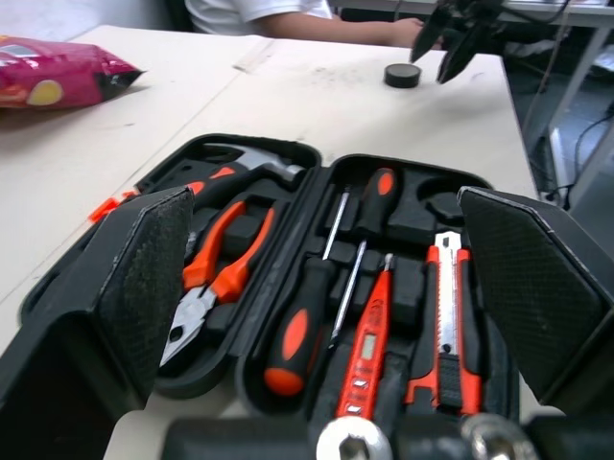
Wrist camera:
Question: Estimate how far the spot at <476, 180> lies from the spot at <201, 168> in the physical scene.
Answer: 24.7 centimeters

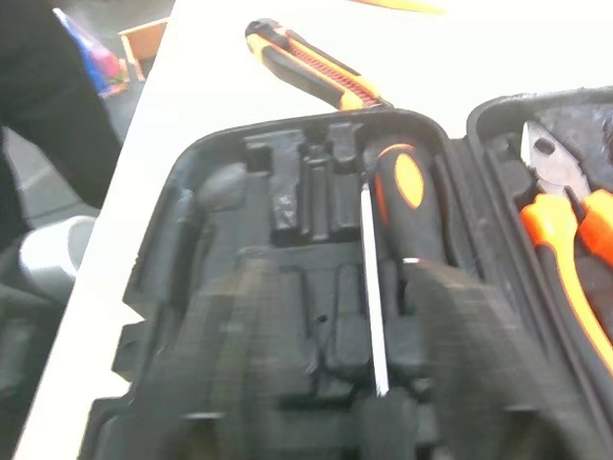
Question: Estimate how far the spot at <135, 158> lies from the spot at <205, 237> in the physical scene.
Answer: 8.3 centimeters

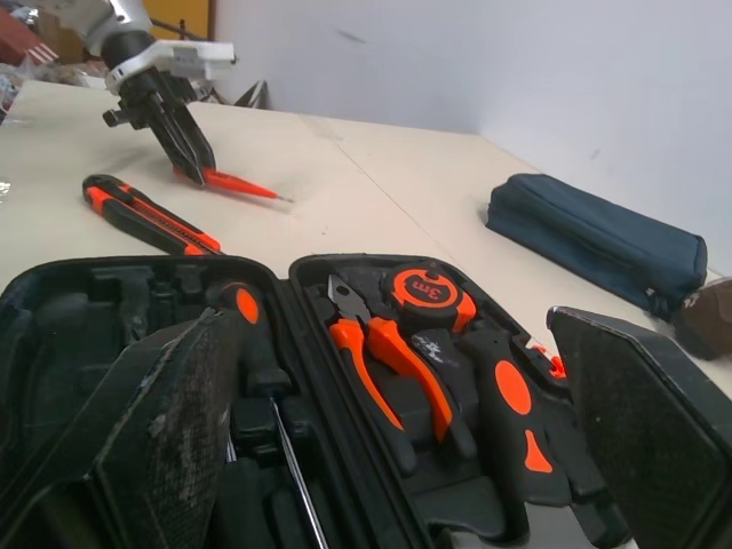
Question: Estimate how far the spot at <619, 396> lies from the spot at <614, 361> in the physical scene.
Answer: 0.6 centimeters

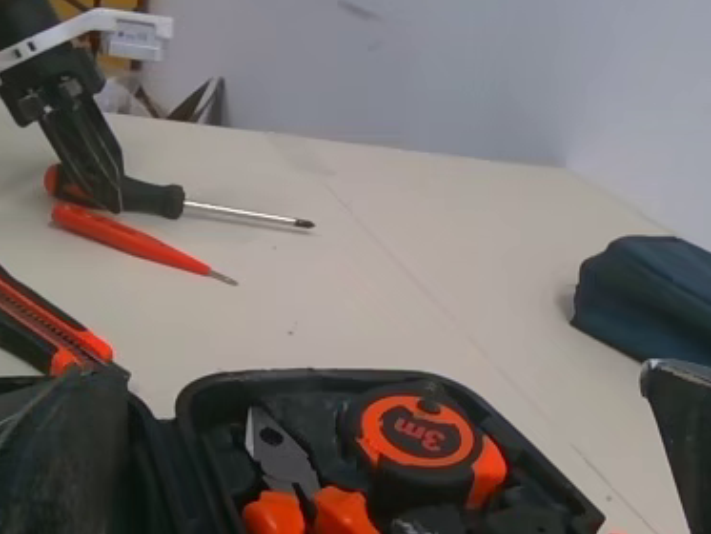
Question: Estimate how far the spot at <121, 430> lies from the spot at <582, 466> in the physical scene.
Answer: 30.6 centimeters

